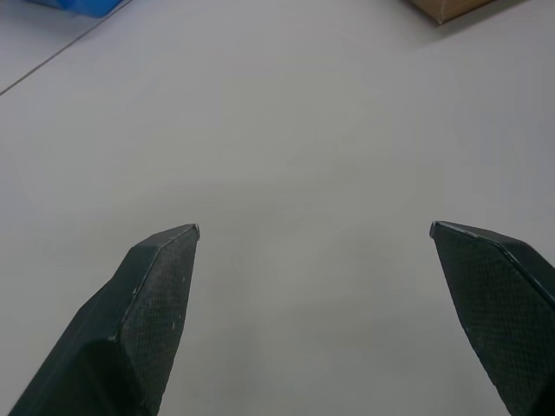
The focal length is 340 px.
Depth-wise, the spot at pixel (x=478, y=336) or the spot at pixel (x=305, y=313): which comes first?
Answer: The spot at pixel (x=478, y=336).
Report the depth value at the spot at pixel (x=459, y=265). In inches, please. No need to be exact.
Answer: 3 inches.
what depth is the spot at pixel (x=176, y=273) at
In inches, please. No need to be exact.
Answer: 3 inches.
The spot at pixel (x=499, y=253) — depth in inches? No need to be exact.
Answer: 3 inches.
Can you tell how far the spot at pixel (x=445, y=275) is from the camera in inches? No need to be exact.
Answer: 4 inches.
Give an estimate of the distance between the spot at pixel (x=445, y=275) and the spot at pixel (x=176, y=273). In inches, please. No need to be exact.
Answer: 3 inches.
